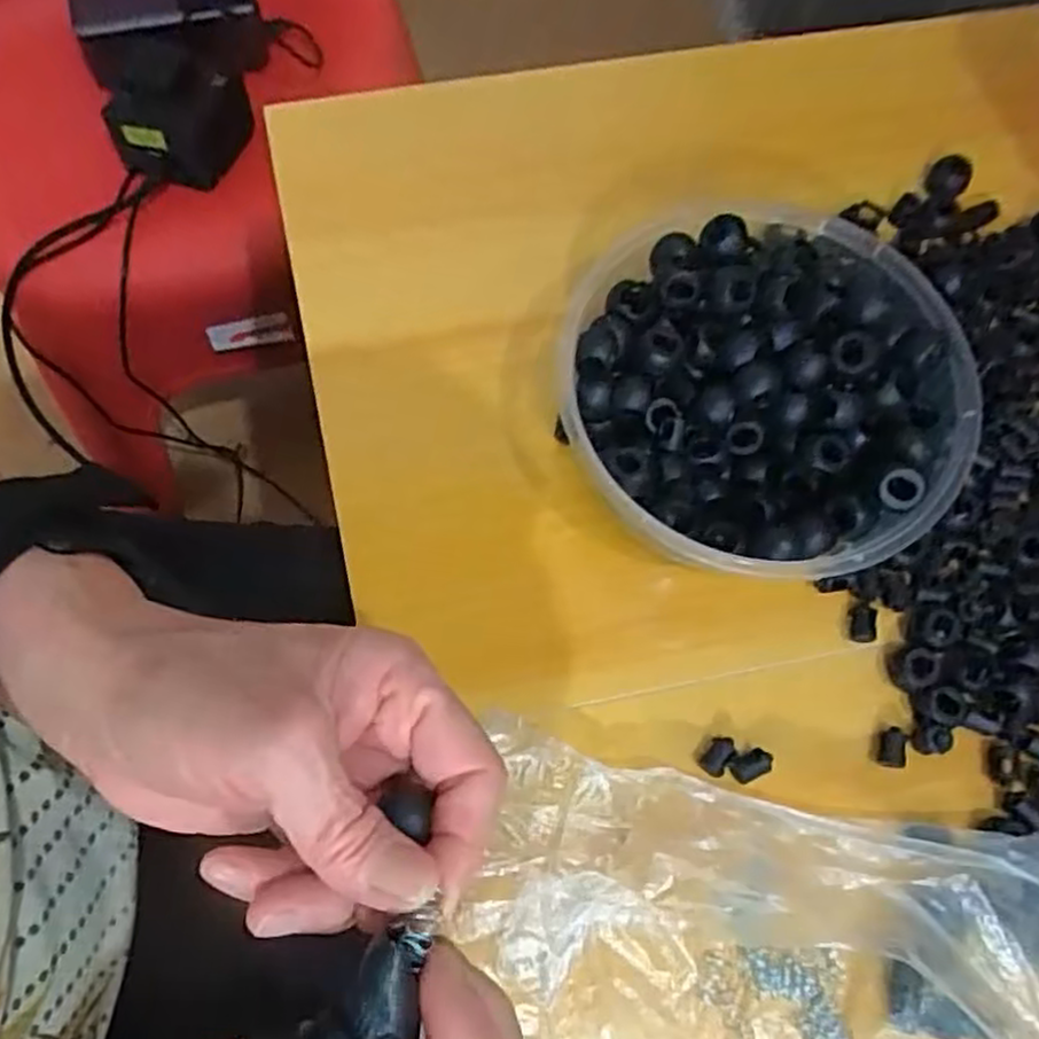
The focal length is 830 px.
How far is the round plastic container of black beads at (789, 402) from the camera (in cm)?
30.9
